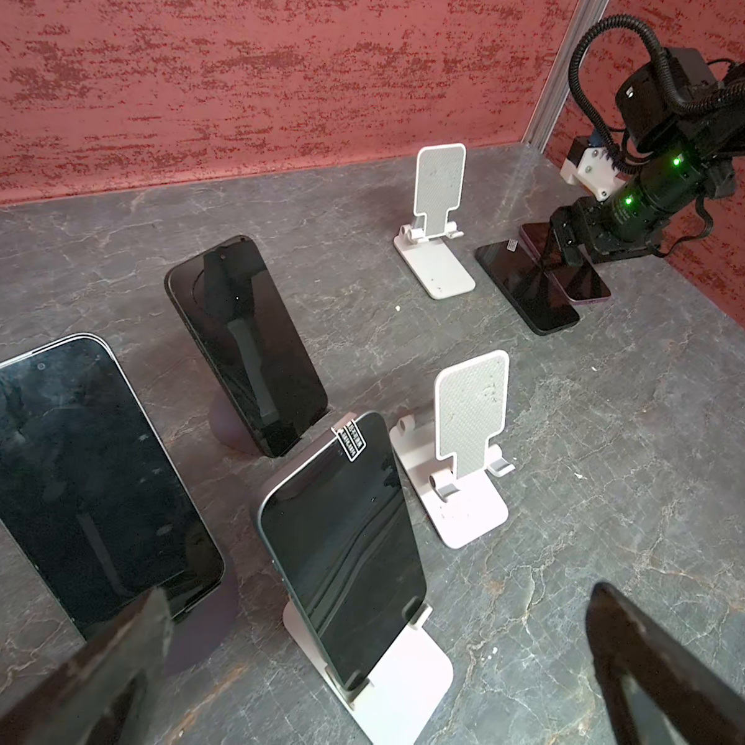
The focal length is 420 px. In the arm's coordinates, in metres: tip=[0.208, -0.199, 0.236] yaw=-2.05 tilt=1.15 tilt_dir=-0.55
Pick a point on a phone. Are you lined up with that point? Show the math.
Phone: at (341, 535)
Where the gripper would land if it went straight down: (317, 691)
Error right in the image ~ 0.000 m
Error up in the image ~ 0.047 m
Image right, in the arm's axes = (cos(yaw), sin(yaw)) = (cos(-2.05), sin(-2.05)) = (-0.461, -0.887)
Image up, in the arm's axes = (-sin(yaw), cos(yaw)) = (0.887, -0.461)
Move = error right * image right + error up * image up = 0.000 * (-0.461, -0.887) + 0.047 * (0.887, -0.461) = (0.042, -0.022) m
Goal = tip + move = (0.208, -0.199) + (0.042, -0.022) = (0.250, -0.221) m
Length of the move = sqrt(0.042**2 + (-0.022)**2) = 0.047 m
Lined up (within 0.02 m)? 0.047 >= 0.02, so no
